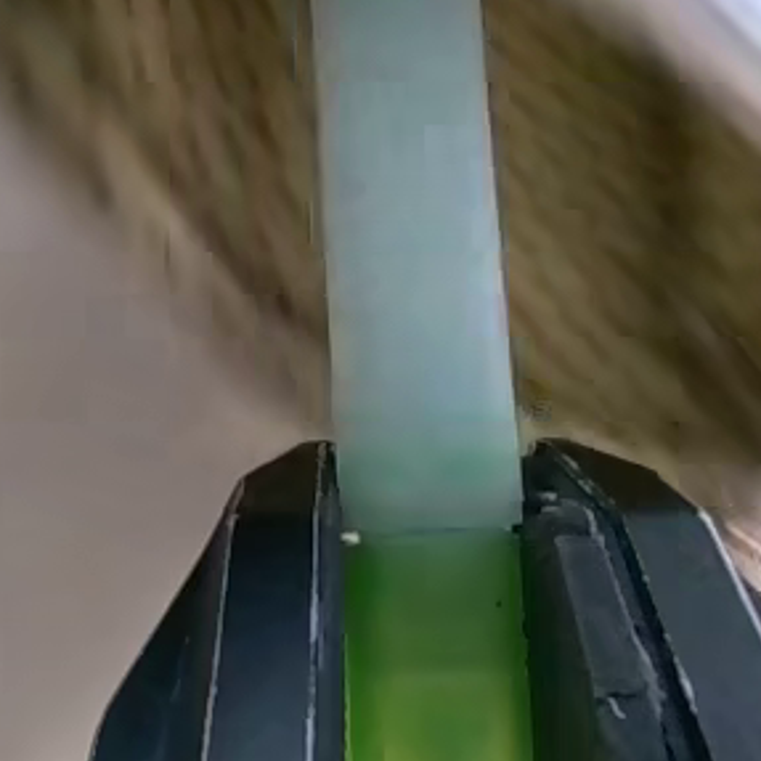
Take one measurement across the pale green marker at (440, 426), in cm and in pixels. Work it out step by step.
Physical size ≈ 1.5 cm
Edges: (335, 434), (515, 422)
Size in pixels = √((515 - 335)² + (434 - 422)²) = 180 px
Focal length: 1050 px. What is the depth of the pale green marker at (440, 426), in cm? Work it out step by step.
Depth = focal length · physical size / size in pixels = 1050 · 1.5 / 180 = 8.8 cm
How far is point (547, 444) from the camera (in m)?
0.10
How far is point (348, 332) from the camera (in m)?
0.09
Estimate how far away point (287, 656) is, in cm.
6.4
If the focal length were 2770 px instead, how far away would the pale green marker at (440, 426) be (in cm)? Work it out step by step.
Depth = focal length · physical size / size in pixels = 2770 · 1.5 / 180 = 23.1 cm
